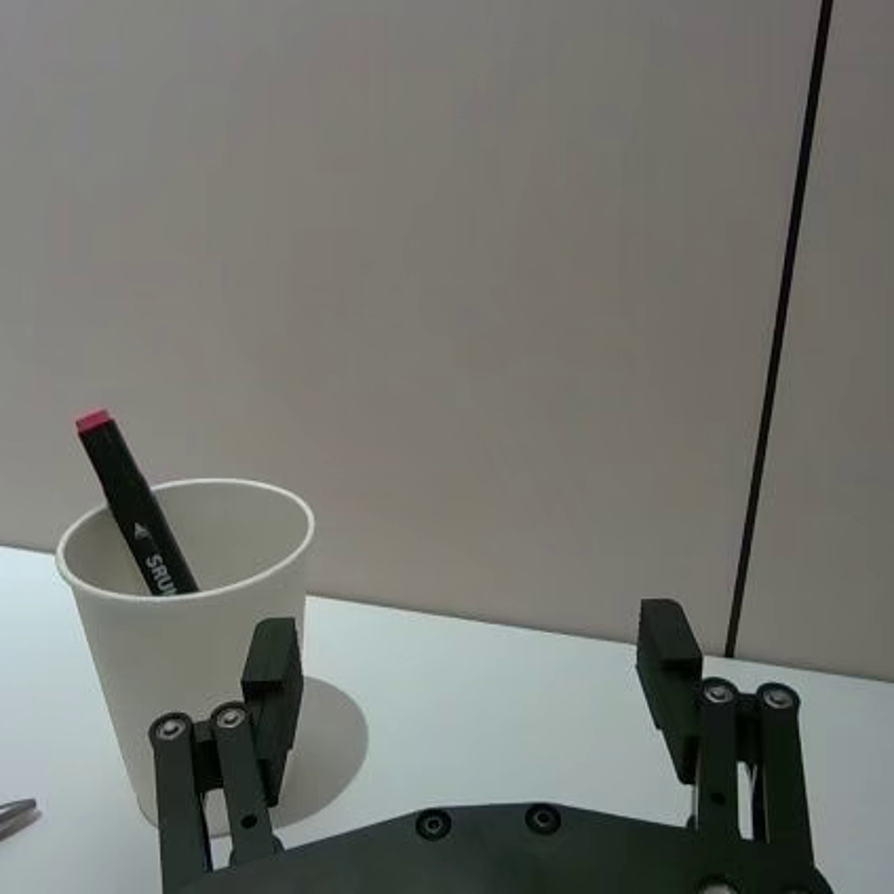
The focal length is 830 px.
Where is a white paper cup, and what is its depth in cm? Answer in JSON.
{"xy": [167, 652], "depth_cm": 27.2}
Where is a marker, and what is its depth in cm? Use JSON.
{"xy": [133, 509], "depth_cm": 31.4}
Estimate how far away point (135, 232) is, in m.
0.422
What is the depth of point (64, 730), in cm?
36.8
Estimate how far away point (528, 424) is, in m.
0.403
